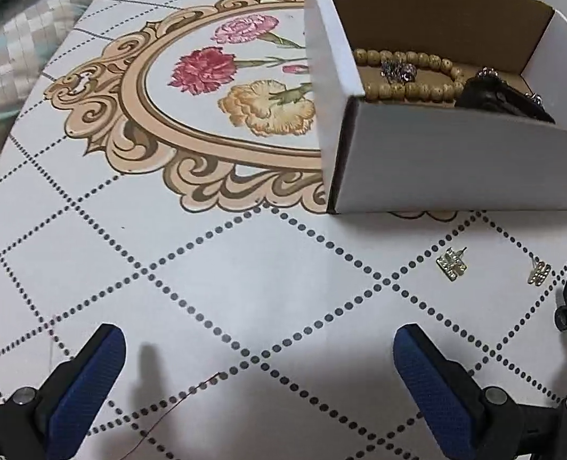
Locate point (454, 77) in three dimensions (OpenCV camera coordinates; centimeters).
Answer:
(11.3, -9.8, 17.5)

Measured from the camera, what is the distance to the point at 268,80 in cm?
18.0

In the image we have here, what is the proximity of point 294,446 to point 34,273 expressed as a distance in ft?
0.504

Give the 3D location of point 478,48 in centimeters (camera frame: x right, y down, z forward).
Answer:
(13.7, -12.3, 17.0)

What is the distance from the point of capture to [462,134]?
0.091 meters

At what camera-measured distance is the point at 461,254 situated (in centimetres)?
13.7

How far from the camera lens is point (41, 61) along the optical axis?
229mm

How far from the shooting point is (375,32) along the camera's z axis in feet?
0.555

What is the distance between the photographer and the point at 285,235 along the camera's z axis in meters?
0.143

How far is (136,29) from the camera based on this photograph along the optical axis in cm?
21.4

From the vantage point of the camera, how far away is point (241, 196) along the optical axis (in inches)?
5.92

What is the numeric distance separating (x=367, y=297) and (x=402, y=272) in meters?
0.019

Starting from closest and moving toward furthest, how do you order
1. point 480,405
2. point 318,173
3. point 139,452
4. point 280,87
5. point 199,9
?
point 480,405 < point 139,452 < point 318,173 < point 280,87 < point 199,9

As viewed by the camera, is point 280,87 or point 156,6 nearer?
point 280,87

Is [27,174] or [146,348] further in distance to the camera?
[27,174]

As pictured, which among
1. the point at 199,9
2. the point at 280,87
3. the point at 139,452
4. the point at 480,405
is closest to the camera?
the point at 480,405

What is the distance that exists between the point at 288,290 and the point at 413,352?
0.057 metres

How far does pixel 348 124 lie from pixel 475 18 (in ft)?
0.518

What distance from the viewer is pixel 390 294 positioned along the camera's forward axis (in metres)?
0.131

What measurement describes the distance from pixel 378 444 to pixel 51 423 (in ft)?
0.380

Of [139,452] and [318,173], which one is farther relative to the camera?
[318,173]

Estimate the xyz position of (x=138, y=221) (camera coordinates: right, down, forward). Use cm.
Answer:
(-7.0, -0.4, 14.7)

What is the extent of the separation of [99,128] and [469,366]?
0.236 m
